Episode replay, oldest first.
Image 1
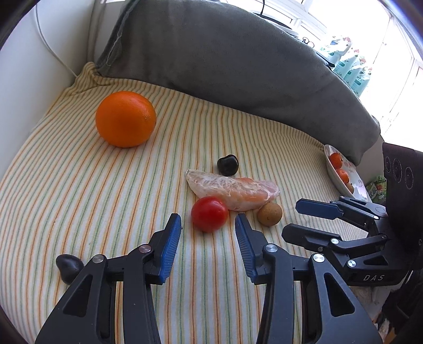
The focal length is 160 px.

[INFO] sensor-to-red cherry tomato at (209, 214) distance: 128 mm
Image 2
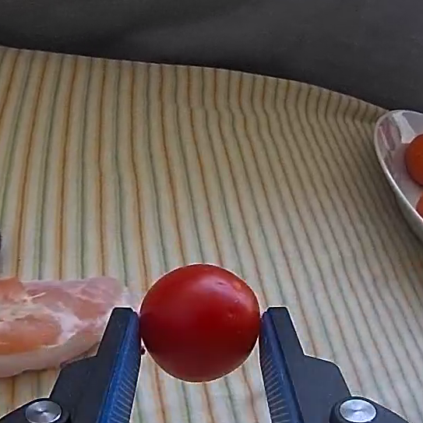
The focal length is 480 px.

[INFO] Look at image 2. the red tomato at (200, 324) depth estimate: 109 mm
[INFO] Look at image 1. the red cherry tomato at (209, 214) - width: 32 mm
